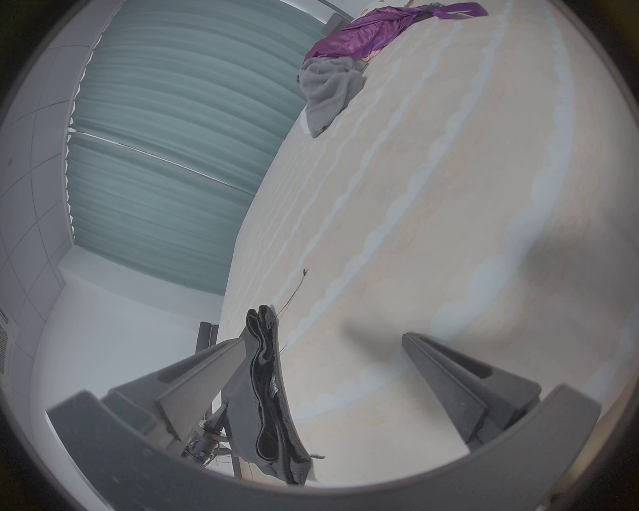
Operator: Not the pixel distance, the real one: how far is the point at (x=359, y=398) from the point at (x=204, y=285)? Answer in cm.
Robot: 263.4 centimeters
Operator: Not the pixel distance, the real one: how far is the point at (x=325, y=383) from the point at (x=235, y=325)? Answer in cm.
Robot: 41.9 centimeters
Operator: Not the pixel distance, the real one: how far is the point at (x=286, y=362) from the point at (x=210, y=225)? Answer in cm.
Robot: 192.0 centimeters
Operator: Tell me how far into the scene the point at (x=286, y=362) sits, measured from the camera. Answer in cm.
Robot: 17.0 centimeters
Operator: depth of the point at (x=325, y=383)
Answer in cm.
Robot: 11.7 centimeters
